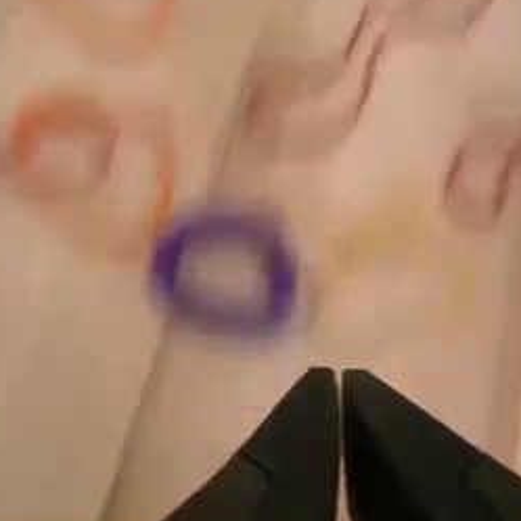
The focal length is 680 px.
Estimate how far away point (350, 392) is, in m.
0.10
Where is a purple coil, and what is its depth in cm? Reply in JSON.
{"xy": [227, 268], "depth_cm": 25.1}
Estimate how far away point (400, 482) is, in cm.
6.9
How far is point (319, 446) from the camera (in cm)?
7.7
